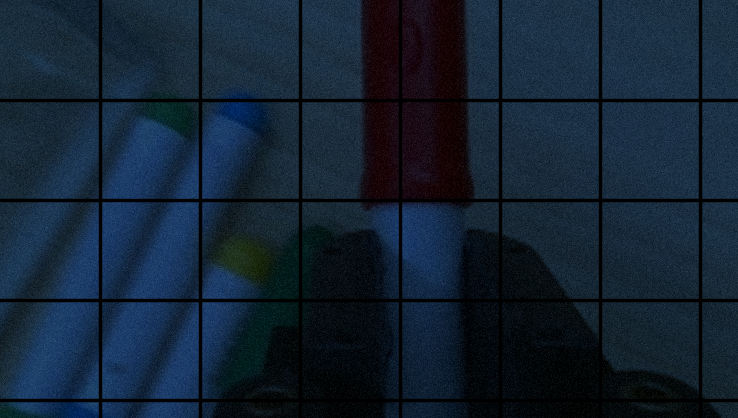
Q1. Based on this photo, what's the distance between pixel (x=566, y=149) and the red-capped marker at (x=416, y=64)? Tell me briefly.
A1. My estimate is 0.093 m.

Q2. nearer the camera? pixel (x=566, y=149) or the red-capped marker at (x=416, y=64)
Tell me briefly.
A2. The red-capped marker at (x=416, y=64), it seems.

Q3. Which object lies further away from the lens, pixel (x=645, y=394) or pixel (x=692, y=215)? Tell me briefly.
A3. That would be pixel (x=692, y=215).

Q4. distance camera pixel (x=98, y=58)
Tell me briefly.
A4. 0.204 m or so.

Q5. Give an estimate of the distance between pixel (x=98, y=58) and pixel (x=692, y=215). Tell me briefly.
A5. Around 0.171 m.

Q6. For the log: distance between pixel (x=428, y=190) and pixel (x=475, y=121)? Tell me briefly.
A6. I get 0.094 m.

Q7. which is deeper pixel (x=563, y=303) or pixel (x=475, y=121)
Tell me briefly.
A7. Pixel (x=475, y=121).

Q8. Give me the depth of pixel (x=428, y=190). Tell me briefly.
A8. About 0.097 m.

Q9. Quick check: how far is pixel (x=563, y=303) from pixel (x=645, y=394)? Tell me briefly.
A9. Close to 0.014 m.

